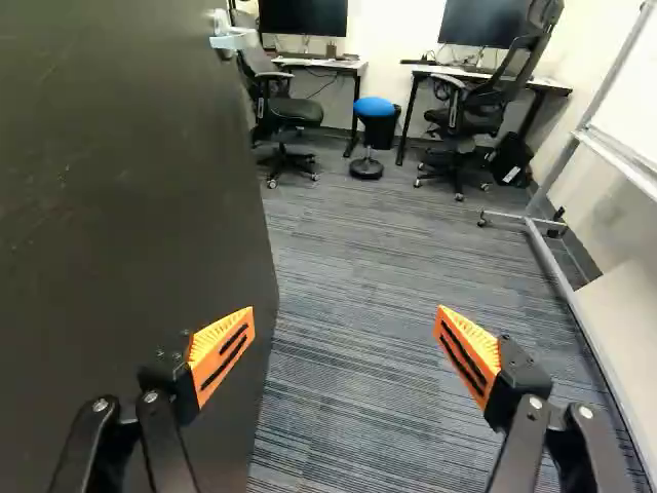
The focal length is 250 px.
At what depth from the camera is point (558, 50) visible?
202.4cm

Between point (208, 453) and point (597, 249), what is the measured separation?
2010 mm

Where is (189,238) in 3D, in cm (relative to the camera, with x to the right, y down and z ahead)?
(-24.4, -3.0, 40.2)

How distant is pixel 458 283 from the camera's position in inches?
53.52

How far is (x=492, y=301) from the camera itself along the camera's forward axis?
1.280m

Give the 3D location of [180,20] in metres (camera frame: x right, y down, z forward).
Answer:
(-0.234, -0.353, 0.353)

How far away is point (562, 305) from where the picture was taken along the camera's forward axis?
4.174 feet

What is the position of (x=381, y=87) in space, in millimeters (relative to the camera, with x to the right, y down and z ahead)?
(465, -1793, 2576)

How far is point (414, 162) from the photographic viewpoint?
250.4 cm

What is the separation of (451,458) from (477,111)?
2019mm

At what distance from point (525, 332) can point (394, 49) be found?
2665 millimetres

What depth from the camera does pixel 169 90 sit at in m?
0.340

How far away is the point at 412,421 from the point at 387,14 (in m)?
3.099

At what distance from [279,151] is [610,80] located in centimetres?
208.8

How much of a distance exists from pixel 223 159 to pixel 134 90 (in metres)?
0.254

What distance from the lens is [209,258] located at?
1.559ft

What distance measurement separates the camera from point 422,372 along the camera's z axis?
39.63 inches

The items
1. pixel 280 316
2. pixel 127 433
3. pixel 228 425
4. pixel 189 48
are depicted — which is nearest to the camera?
pixel 127 433

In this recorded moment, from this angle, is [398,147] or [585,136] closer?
[585,136]

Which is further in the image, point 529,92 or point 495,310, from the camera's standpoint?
point 529,92

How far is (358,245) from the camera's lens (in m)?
1.554

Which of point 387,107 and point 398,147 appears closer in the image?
point 387,107

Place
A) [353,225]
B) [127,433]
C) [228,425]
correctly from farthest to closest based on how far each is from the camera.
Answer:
1. [353,225]
2. [228,425]
3. [127,433]
